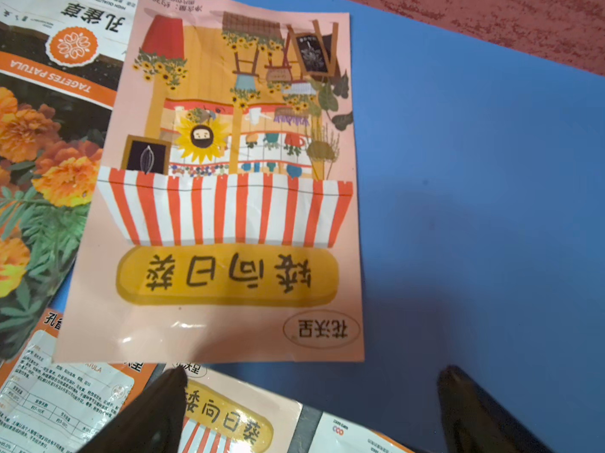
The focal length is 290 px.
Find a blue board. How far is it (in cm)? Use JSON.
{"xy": [542, 177], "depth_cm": 14.3}
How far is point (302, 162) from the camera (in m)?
0.136
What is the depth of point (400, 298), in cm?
12.2
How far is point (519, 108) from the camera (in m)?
0.155
